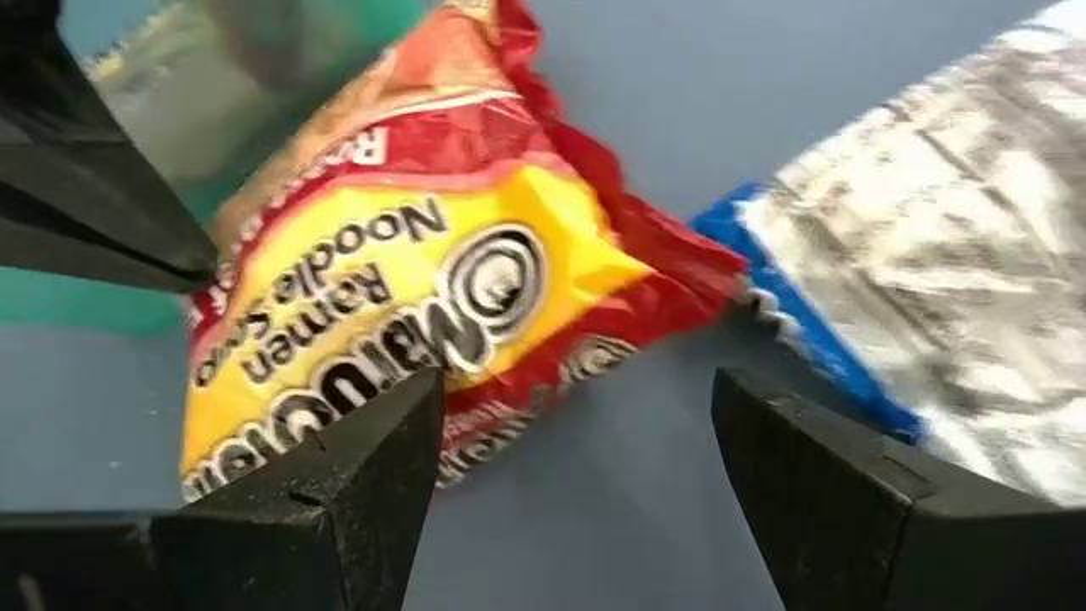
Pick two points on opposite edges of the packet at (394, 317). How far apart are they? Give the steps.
Physical span ≈ 11.4 cm
Opposite edges: (184, 498), (599, 143)
Apparent span = √((599 - 184)² + (498 - 143)²) = 546 px
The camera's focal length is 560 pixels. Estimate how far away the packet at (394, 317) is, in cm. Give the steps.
Distance = focal length × physical span / apparent span = 560 × 11.4 / 546 = 11.7 cm
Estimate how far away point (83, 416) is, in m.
0.229
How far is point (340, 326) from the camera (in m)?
0.111
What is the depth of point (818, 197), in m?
0.100
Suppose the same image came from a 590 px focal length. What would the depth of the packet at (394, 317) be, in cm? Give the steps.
Distance = focal length × physical span / apparent span = 590 × 11.4 / 546 = 12.3 cm
